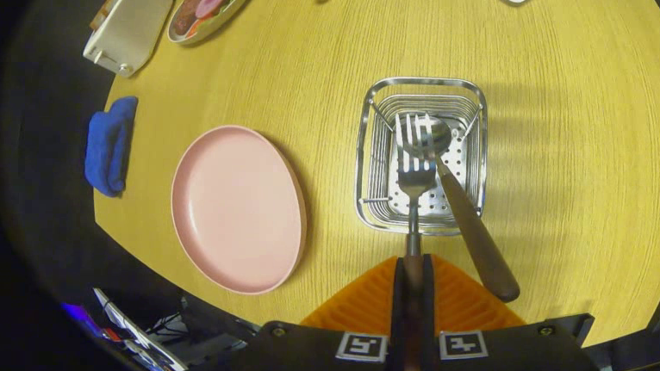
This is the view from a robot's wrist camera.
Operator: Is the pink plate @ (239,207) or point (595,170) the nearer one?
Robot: Point (595,170)
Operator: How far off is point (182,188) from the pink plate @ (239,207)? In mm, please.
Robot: 93 millimeters
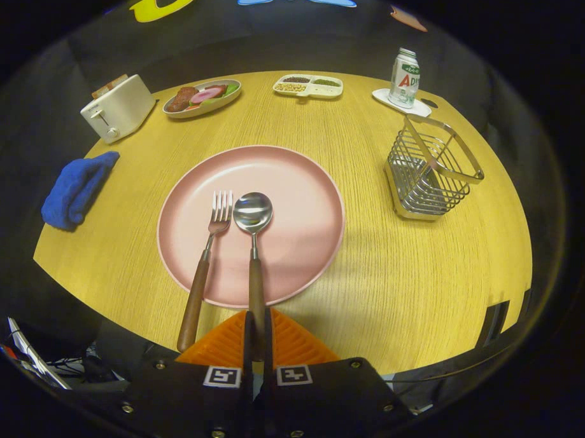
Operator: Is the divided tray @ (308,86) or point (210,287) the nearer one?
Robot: Point (210,287)
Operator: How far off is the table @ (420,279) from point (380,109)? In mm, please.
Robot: 388 millimeters
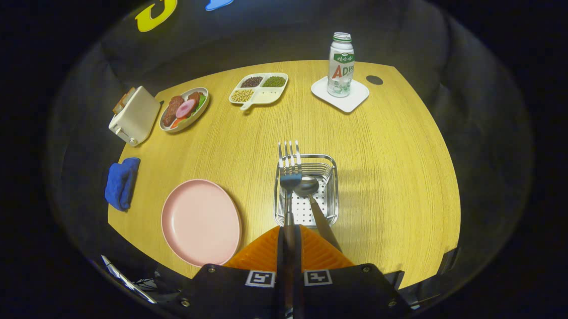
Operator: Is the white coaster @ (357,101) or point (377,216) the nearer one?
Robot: Point (377,216)
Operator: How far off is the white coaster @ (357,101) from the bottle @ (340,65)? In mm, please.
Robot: 116 millimeters
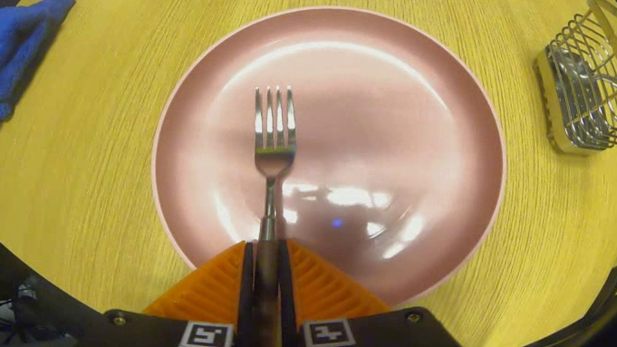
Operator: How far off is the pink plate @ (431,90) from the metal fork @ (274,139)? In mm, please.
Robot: 106 millimeters
